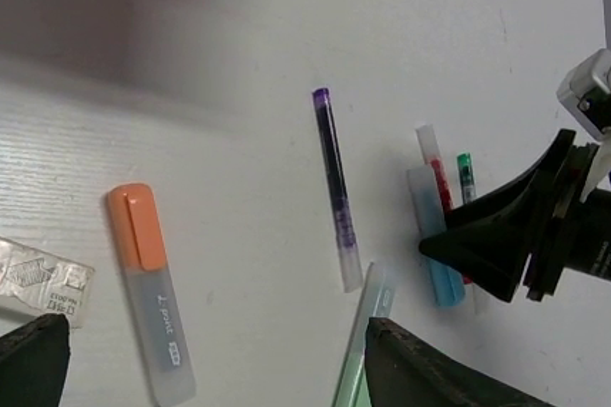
Q: What's farther from the viewpoint: the orange-capped marker or the small white eraser?
A: orange-capped marker
Q: In this image, is the orange-capped marker narrower than 10 mm? Write 1 for yes and 0 for no.
A: 0
